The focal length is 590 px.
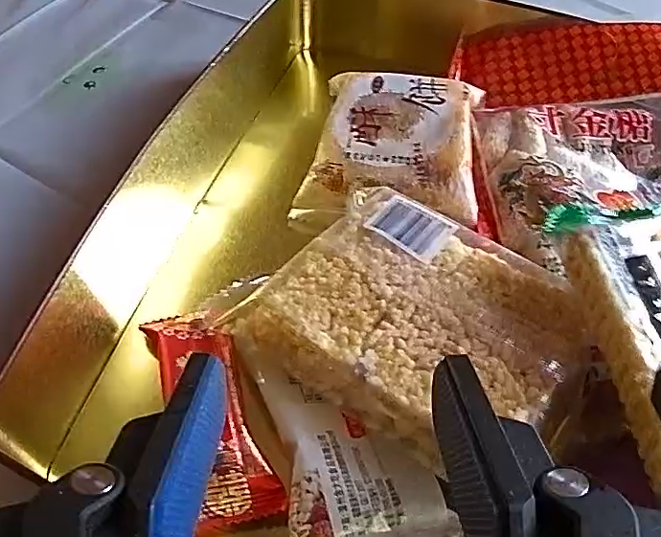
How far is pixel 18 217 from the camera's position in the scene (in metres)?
0.24

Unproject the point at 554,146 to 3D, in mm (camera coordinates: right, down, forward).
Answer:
(99, -52, 243)

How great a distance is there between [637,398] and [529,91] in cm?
17.8

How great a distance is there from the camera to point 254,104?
0.913 feet

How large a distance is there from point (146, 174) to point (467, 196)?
12.2 cm

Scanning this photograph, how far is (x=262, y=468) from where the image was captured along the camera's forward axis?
0.550 ft

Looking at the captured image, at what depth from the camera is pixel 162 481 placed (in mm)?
80

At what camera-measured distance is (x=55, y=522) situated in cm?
6.9

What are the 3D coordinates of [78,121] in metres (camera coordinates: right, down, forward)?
(-0.133, -0.075, 0.283)

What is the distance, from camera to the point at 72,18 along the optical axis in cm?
34.5

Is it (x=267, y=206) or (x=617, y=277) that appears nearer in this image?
(x=617, y=277)

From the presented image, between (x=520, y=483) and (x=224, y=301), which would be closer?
(x=520, y=483)

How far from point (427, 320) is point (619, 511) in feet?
0.36

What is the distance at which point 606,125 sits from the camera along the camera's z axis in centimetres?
24.9

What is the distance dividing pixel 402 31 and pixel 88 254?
0.676 ft

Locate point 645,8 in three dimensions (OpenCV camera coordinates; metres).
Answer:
(0.242, -0.193, 0.370)

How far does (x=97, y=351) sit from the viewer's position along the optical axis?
7.56 inches

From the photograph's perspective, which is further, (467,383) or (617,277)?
(617,277)

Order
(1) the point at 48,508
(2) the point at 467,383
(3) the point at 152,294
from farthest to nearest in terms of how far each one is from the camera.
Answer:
(3) the point at 152,294, (2) the point at 467,383, (1) the point at 48,508

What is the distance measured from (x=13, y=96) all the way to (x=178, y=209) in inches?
6.14

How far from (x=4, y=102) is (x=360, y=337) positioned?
254 millimetres

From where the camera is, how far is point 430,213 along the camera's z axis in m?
0.20

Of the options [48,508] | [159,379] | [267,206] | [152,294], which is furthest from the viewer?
[267,206]
